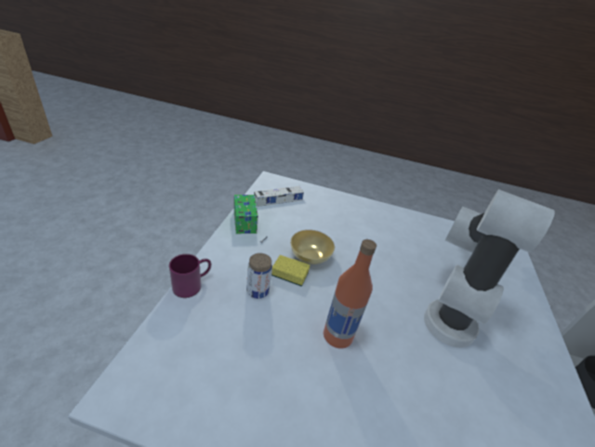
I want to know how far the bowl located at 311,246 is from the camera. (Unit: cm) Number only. 108.9
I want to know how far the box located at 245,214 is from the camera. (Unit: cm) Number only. 106.8
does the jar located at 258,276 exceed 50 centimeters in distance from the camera Yes
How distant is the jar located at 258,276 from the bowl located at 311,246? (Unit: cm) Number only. 28.8
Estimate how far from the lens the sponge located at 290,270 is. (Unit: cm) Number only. 95.7
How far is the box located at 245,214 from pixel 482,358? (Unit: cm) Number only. 75.1
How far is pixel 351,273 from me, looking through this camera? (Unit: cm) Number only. 70.4
